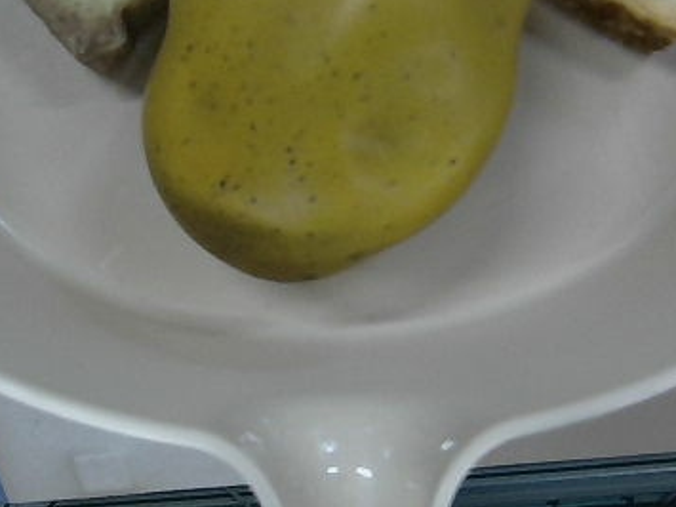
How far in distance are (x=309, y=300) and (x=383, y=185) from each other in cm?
5.5

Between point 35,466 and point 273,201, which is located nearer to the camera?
point 273,201

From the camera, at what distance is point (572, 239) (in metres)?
0.220

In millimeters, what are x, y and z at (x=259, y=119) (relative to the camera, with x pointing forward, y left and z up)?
(173, 15, 26)

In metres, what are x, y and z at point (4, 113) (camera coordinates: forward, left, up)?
(0.215, 0.081, 0.034)

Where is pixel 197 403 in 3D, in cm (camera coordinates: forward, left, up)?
(16.9, 2.7, -2.9)

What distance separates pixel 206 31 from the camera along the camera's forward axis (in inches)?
6.78

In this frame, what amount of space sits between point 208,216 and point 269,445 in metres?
0.048

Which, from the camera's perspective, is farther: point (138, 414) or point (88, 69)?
point (88, 69)

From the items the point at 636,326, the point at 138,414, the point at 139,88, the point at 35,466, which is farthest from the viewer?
the point at 35,466

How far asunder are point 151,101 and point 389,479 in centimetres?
8.8

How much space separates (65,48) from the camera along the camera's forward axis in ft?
0.702

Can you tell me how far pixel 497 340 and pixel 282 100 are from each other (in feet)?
0.244

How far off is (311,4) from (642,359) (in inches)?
3.61

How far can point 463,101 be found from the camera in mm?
175

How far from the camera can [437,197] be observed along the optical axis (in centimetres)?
17.6

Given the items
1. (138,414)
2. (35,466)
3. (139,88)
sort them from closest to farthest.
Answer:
(138,414) < (139,88) < (35,466)

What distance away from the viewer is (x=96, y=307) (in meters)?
0.212

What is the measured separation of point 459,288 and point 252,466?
8.5 cm

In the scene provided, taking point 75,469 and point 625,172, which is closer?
point 625,172

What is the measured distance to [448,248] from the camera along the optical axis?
220 mm

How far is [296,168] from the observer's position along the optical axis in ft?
0.563

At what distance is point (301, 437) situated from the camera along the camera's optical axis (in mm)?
161
